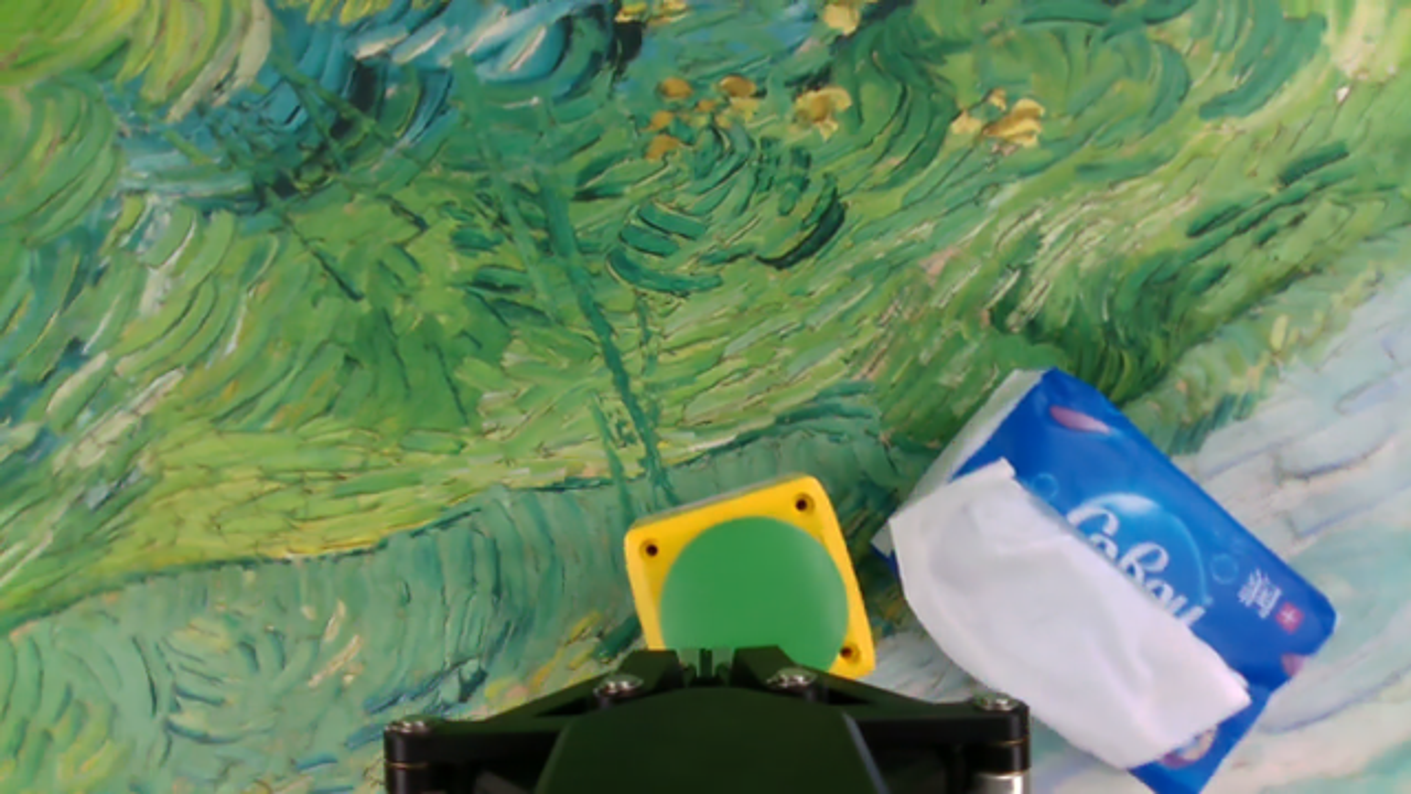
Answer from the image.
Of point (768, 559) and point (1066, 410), point (768, 559) is higher.
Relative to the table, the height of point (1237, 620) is 4.2 centimeters.
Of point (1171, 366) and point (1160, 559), point (1171, 366) is lower.
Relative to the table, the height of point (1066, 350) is 0.0 centimeters.
